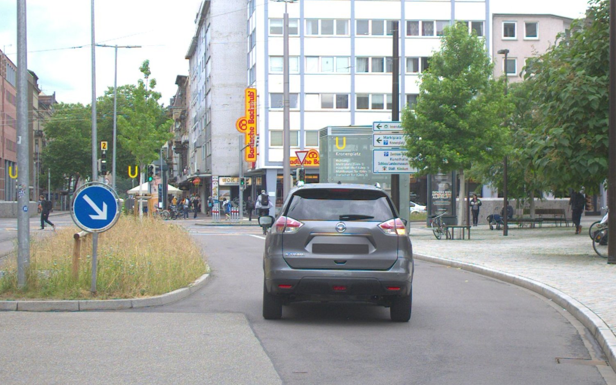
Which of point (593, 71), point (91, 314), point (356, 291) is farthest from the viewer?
point (593, 71)

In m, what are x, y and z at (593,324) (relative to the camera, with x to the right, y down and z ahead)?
(3.60, 1.65, 17.69)

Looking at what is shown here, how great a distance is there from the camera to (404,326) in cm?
1670

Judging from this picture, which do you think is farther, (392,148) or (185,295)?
(392,148)

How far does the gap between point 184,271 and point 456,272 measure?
8260 mm

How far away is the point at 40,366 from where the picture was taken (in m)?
12.1

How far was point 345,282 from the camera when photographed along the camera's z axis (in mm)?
15884

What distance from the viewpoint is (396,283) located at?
15.9m

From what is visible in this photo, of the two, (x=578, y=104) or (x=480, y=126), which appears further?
(x=480, y=126)

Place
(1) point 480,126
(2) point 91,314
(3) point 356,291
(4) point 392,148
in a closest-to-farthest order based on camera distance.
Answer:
(3) point 356,291
(2) point 91,314
(1) point 480,126
(4) point 392,148

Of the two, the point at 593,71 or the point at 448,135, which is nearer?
the point at 593,71

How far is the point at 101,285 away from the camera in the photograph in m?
19.3

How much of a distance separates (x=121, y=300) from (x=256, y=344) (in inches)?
184

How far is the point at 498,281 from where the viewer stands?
25.9m

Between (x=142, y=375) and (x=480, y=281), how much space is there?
49.5ft

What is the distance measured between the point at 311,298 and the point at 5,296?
16.3 ft

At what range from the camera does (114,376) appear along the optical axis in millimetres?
11631

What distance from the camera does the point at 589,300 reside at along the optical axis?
1983cm

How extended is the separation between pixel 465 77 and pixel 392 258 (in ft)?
115

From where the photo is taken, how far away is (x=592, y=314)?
18.2 meters

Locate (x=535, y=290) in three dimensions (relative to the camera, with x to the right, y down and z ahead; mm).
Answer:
(3789, 1615, 23373)

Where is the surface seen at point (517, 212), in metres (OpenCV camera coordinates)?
(9.27, 0.87, 62.04)

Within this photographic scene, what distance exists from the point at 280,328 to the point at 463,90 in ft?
113
